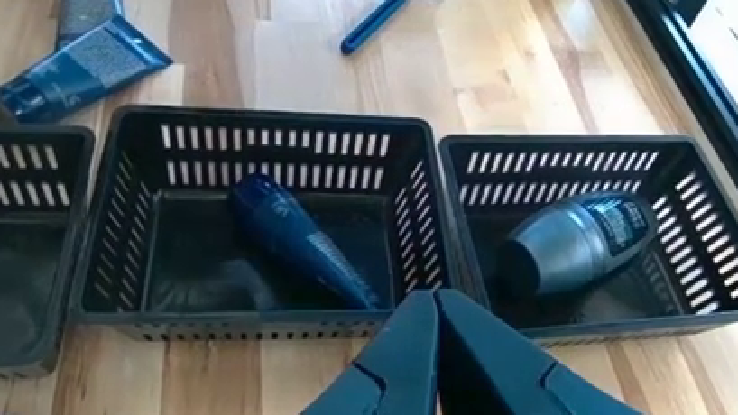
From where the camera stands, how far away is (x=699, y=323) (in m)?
0.263

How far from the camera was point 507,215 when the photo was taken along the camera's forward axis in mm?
338

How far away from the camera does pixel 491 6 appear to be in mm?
461

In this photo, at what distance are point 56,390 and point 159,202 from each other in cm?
10.1

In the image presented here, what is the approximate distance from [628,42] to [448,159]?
264 mm

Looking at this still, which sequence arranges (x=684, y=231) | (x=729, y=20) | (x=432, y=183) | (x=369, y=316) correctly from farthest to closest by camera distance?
(x=729, y=20), (x=684, y=231), (x=432, y=183), (x=369, y=316)

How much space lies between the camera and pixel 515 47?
0.435 metres

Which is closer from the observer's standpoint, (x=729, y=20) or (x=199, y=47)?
(x=199, y=47)

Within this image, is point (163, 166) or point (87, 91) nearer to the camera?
point (163, 166)

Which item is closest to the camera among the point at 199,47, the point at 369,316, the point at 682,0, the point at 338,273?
the point at 369,316

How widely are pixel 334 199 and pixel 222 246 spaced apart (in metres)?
0.065

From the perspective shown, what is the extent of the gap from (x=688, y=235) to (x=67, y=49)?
366 mm

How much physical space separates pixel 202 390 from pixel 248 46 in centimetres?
23.1

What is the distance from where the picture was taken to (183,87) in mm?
362

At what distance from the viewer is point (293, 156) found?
30.5 cm

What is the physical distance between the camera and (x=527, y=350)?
0.254 feet

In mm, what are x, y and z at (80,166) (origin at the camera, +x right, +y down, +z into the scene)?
(-134, -19, 276)

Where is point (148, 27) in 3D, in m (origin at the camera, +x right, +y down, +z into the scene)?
(-0.144, -0.118, 0.388)

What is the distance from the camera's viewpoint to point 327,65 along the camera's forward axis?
39.3 centimetres

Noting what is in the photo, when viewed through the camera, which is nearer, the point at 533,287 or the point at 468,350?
the point at 468,350

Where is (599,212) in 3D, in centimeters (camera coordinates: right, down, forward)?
(12.0, 0.2, 29.9)

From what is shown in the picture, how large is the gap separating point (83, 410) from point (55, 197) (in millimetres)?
105

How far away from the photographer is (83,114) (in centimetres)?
33.9
